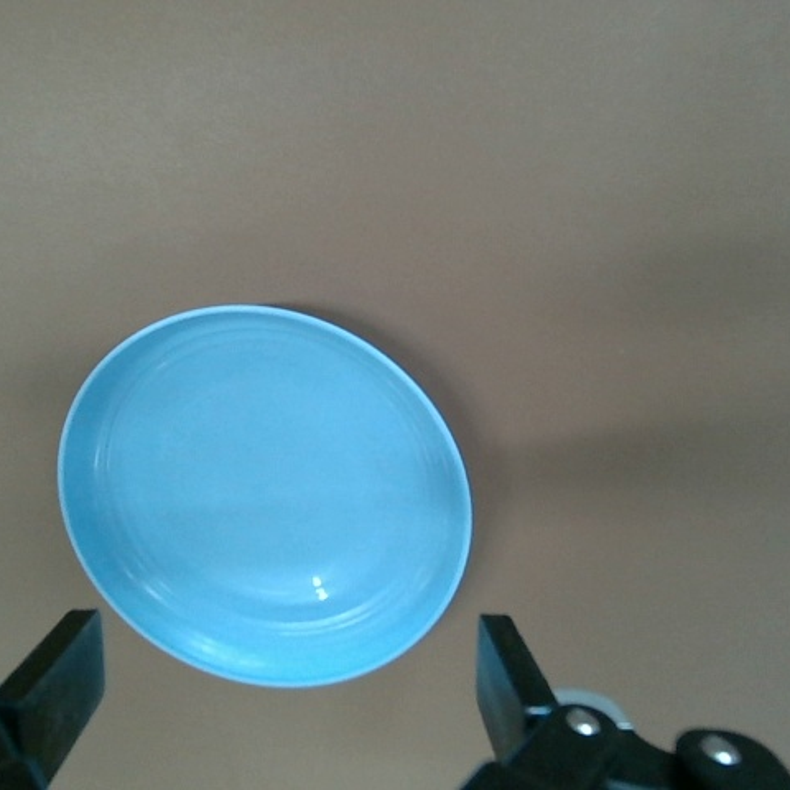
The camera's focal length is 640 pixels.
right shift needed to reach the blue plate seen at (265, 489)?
no
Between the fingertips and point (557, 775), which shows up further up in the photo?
the fingertips
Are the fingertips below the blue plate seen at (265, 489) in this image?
yes
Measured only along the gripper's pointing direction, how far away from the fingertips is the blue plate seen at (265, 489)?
15.4 cm
